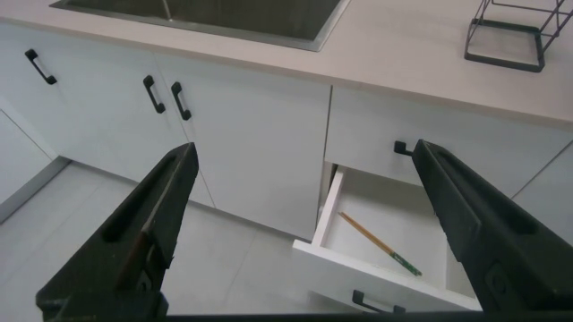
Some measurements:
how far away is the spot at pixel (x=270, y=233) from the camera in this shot Somewhere near 112.2 centimetres.
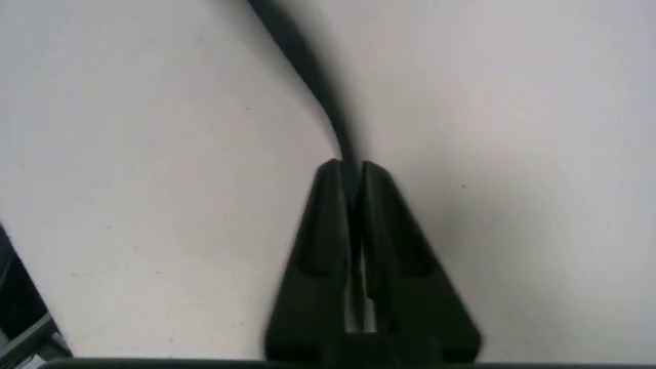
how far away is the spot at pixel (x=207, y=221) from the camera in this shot Somewhere near 15.3 centimetres.
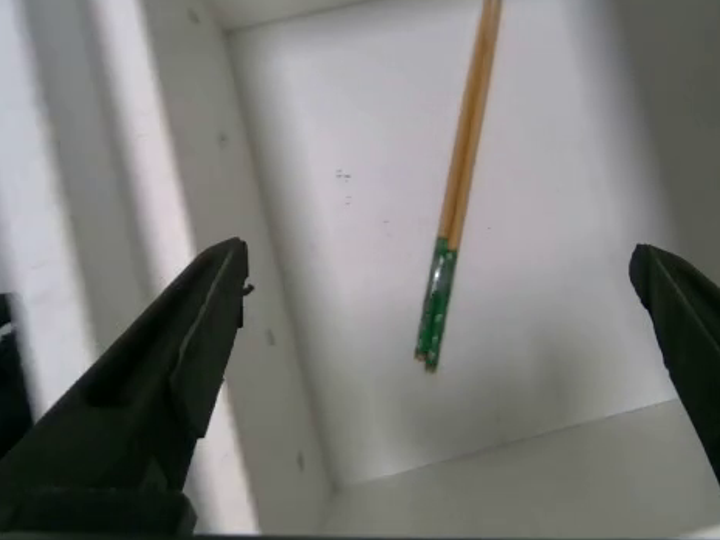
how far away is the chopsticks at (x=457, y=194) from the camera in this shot Somewhere near 32.1 centimetres.
